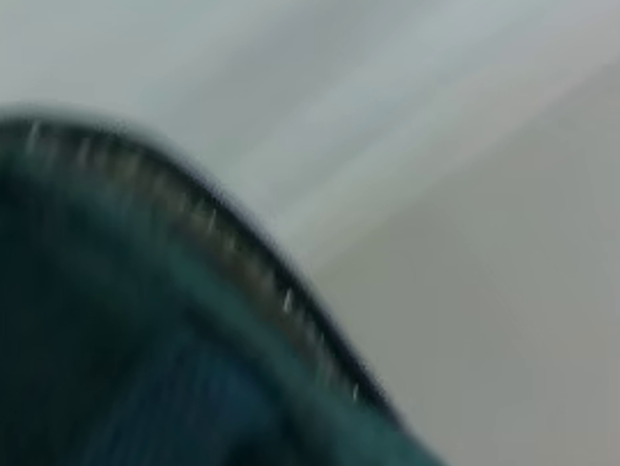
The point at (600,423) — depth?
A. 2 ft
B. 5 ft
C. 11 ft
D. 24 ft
B
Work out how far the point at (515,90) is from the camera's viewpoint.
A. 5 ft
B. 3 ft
A
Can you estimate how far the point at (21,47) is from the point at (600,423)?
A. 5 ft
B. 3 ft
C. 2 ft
B
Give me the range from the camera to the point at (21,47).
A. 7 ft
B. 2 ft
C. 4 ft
B
